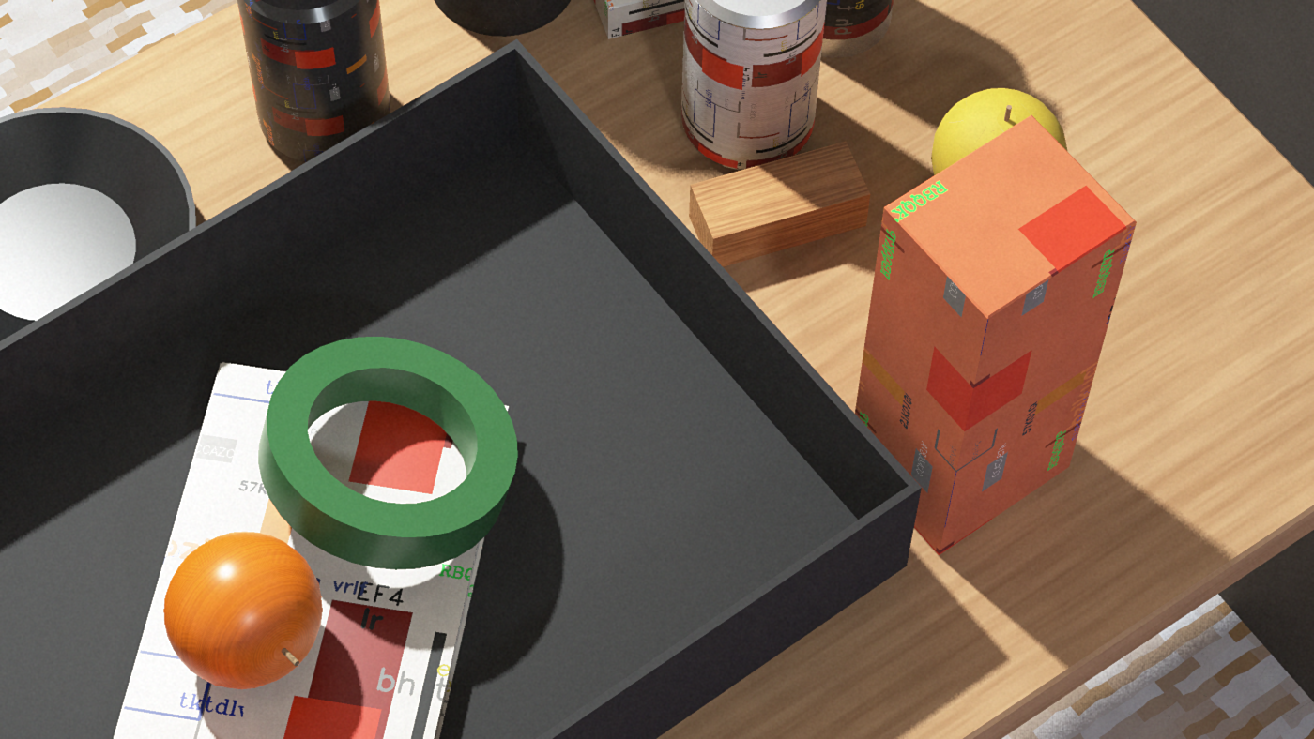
**Could you tell me the width of the roll of tape? Answer in feet. Return JSON.**
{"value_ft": 0.4}

**Which is nearer in depth, the block seen at [779, 204] or the box seen at [989, 325]? Return JSON.**
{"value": "box"}

**Any idea how far the box seen at [989, 325] is from the roll of tape seen at [359, 515]? Answer in feet. Return JSON.**
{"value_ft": 0.9}

**Depth estimate for the roll of tape, please. Answer in feet. Return JSON.**
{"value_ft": 4.2}

